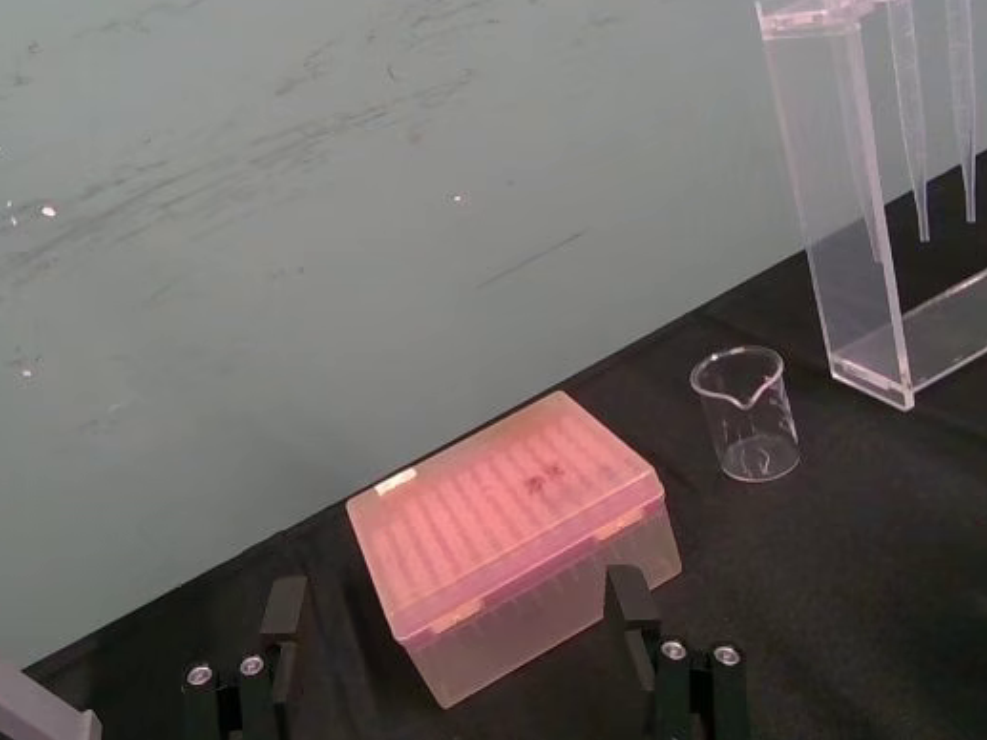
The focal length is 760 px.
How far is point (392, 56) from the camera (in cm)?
61.9
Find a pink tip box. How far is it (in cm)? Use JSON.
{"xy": [512, 531], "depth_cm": 29.3}
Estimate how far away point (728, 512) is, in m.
0.32
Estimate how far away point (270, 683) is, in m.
0.14
